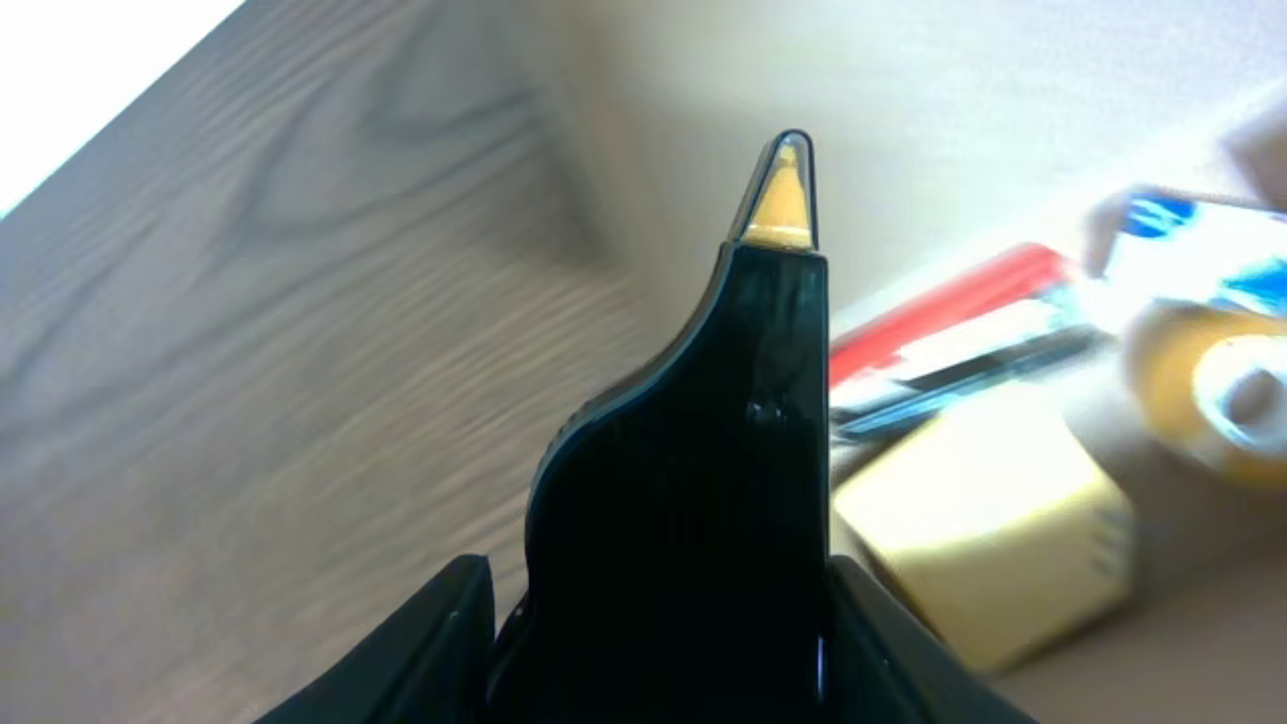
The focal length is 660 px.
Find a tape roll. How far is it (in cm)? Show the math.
Location: (1209, 352)
Edge pixels: (1207, 308), (1207, 465)
Span in the image = 465 - 308 = 157 px
Physical span ≈ 5.3 cm
Depth = focal length * physical span / span in the image = 660 * 5.3 / 157 = 22.3 cm
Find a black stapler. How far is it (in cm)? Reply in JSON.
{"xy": [694, 616], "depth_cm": 7.6}
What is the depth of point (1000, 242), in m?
0.244
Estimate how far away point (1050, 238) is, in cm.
23.9
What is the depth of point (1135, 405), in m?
0.231
